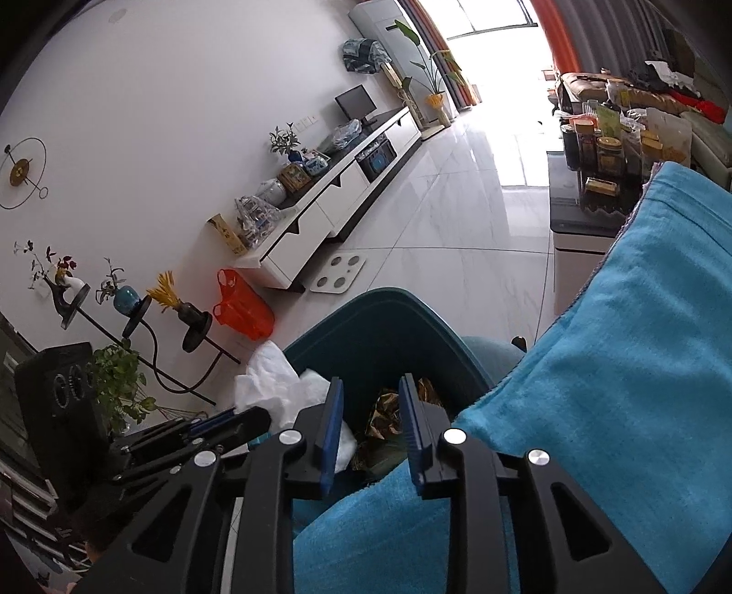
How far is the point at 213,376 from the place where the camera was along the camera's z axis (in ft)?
4.552

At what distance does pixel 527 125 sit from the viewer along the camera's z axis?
1619 millimetres

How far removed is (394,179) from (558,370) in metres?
2.051

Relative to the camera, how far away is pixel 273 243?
1.298 m

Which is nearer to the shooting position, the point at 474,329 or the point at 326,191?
the point at 474,329

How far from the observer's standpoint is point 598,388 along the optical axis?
0.270 feet

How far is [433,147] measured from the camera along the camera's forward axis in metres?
1.985

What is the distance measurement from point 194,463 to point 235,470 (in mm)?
13

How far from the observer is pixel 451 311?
3.209ft

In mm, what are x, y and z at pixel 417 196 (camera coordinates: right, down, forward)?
(291, -727, 1583)

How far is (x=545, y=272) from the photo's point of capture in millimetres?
878

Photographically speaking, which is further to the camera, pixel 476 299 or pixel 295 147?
pixel 295 147

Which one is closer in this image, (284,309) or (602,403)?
(602,403)

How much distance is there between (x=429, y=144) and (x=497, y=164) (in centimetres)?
84.8

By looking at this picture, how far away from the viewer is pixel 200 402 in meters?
1.332

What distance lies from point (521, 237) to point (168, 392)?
1890 mm

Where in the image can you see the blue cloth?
(618, 366)

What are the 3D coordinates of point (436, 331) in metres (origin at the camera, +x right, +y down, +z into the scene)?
(0.053, 0.013, 0.221)
